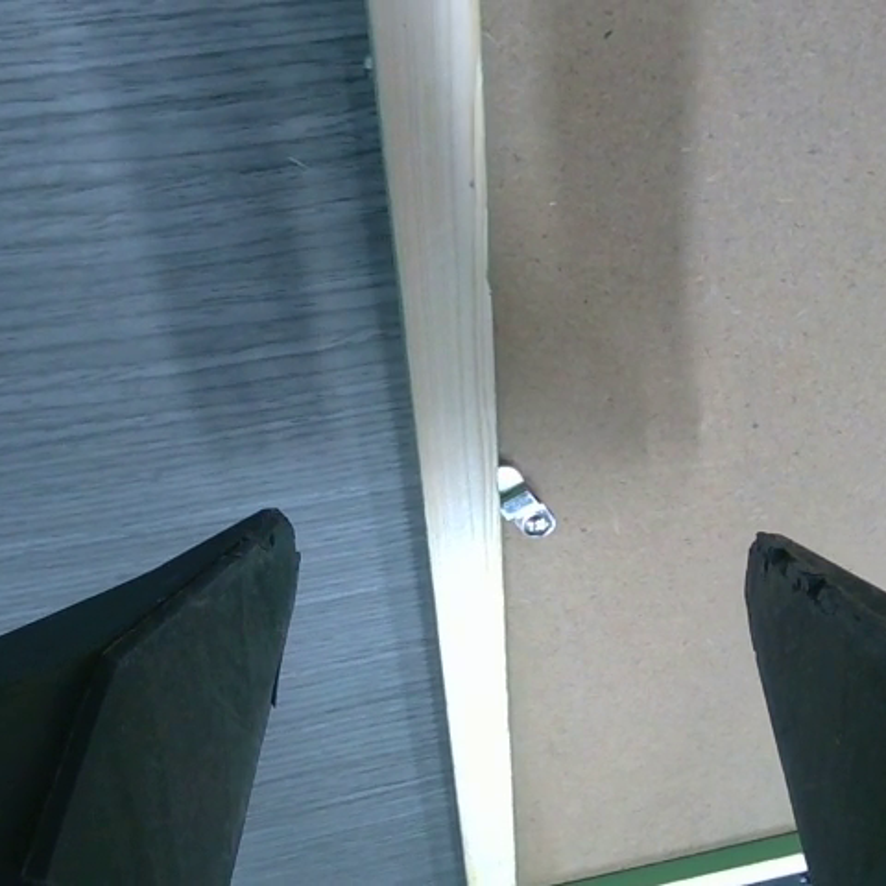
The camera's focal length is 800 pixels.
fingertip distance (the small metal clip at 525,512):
36 millimeters
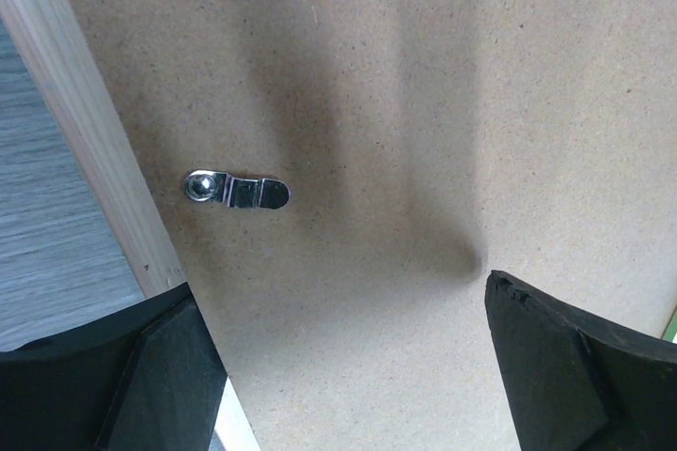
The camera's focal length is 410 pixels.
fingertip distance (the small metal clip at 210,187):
65 millimeters
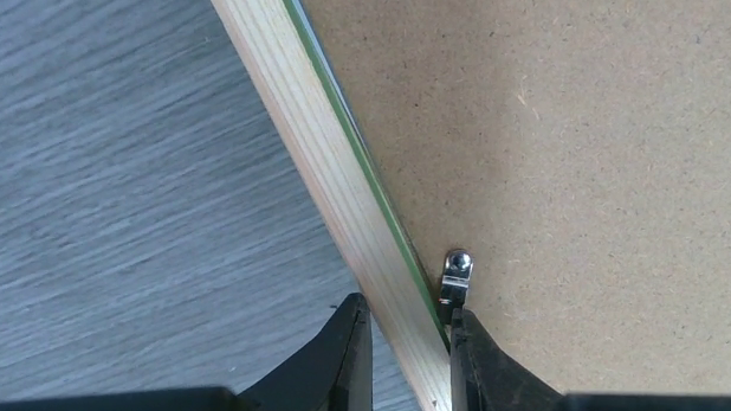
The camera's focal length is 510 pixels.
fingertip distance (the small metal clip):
19 millimeters
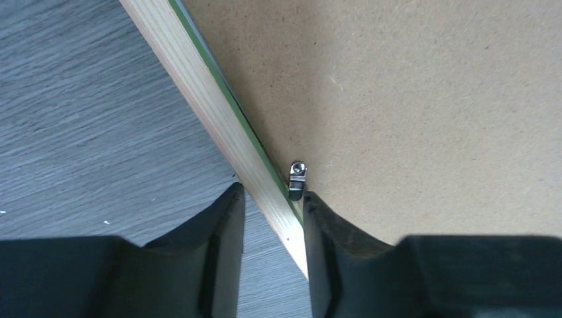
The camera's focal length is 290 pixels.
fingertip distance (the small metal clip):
16 millimeters
